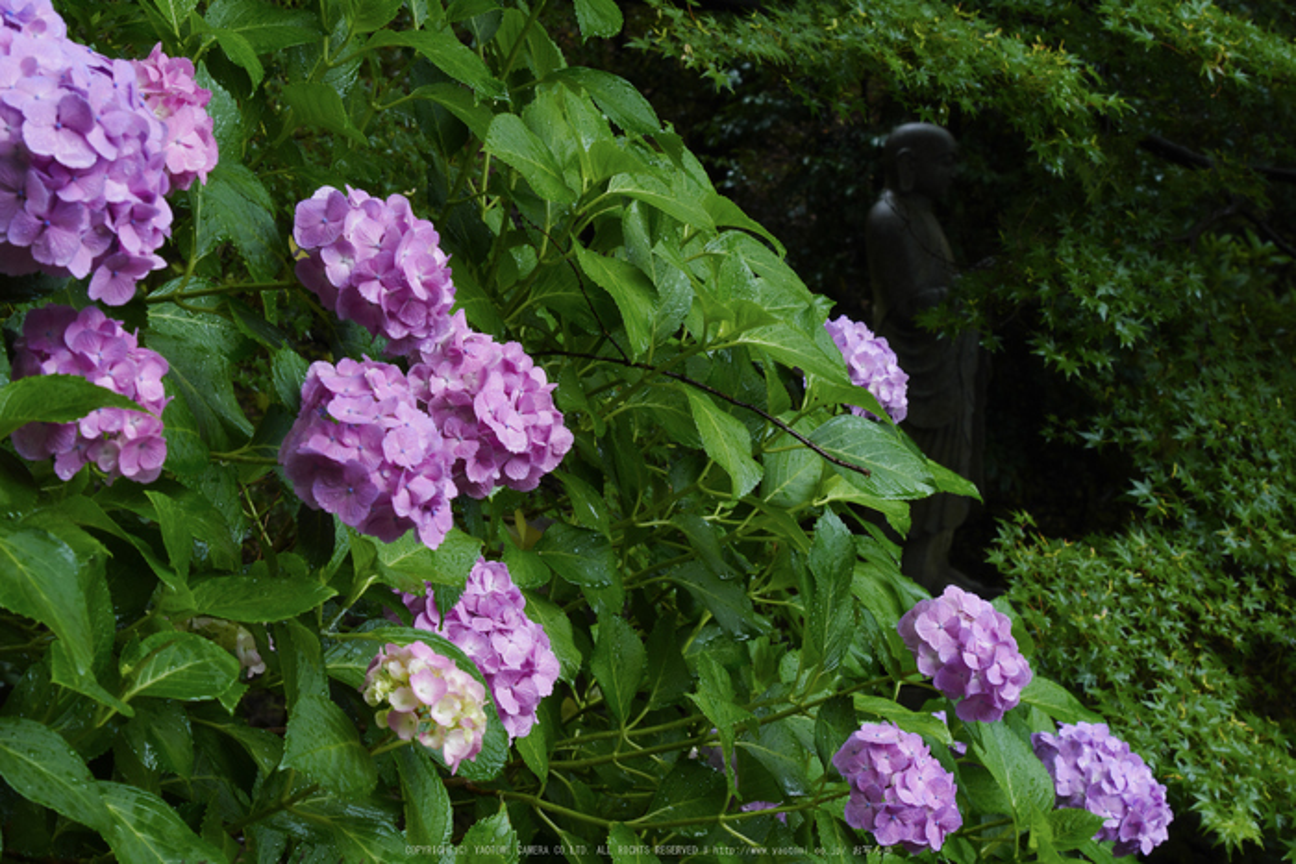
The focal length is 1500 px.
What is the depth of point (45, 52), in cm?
94.0
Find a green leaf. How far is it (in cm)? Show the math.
Pixel: (258, 598)
Edge pixels: (195, 598), (336, 592)
Span in pixels = sqrt((336 - 195)**2 + (598 - 592)**2) = 141 px
True span ~ 10.0 cm
Distance = focal length * true span / span in pixels = 1500 * 10.0 / 141 = 106.4 cm
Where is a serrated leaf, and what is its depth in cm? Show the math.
Pixel: (443, 58)
Edge pixels: (380, 30), (506, 89)
Span in pixels = sqrt((506 - 380)**2 + (89 - 30)**2) = 139 px
True span ~ 12.0 cm
Distance = focal length * true span / span in pixels = 1500 * 12.0 / 139 = 129.5 cm
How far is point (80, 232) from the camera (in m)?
0.953
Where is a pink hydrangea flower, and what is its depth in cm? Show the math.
Pixel: (100, 369)
Edge pixels: (52, 306), (137, 481)
Span in pixels = sqrt((137 - 52)**2 + (481 - 306)**2) = 195 px
True span ~ 13.2 cm
Distance = focal length * true span / span in pixels = 1500 * 13.2 / 195 = 101.5 cm
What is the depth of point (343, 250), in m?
1.136
